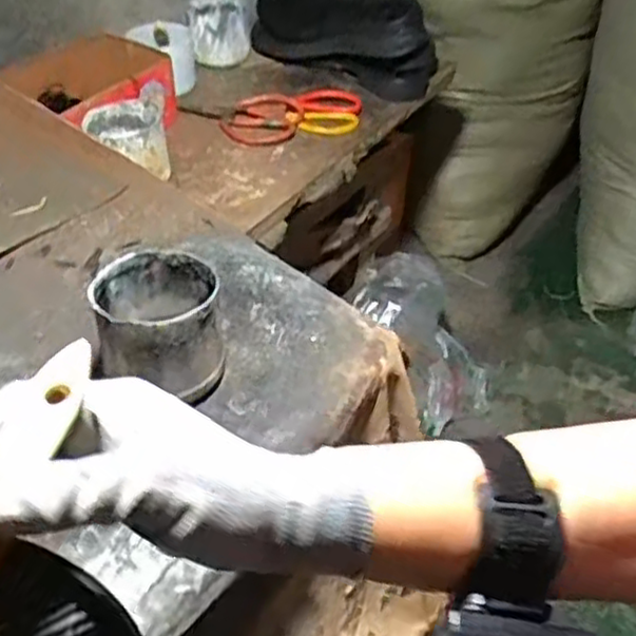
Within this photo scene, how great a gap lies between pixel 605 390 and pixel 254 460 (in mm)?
1177

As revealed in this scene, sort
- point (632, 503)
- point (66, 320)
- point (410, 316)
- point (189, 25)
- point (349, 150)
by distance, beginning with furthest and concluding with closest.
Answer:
1. point (410, 316)
2. point (189, 25)
3. point (349, 150)
4. point (66, 320)
5. point (632, 503)

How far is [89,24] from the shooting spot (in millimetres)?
988

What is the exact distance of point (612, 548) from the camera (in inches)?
12.65

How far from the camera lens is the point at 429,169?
1526 mm

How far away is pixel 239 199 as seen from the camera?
85.1cm

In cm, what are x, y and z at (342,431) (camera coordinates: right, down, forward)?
(1.8, 8.4, 54.7)

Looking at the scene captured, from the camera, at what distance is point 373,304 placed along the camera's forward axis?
119.6 cm

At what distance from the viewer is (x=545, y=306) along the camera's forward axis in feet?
5.056

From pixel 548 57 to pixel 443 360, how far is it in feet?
2.102

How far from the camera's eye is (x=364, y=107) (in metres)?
1.096

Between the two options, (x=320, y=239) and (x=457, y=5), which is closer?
(x=320, y=239)

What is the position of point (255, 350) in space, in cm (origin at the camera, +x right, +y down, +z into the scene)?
(-5.1, 2.7, 60.9)

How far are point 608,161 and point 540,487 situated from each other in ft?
4.356

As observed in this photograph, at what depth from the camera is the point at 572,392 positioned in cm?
133.8

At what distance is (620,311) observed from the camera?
1460mm

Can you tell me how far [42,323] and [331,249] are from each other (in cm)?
54.9

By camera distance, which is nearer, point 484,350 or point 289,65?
point 289,65

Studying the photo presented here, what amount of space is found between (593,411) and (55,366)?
1191 mm

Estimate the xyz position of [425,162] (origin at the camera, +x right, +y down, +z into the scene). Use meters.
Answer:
(0.220, -0.317, 1.490)

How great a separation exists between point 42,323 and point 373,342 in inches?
11.14

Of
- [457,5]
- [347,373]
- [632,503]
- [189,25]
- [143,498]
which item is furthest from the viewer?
[457,5]

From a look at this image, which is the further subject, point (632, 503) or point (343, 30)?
point (343, 30)
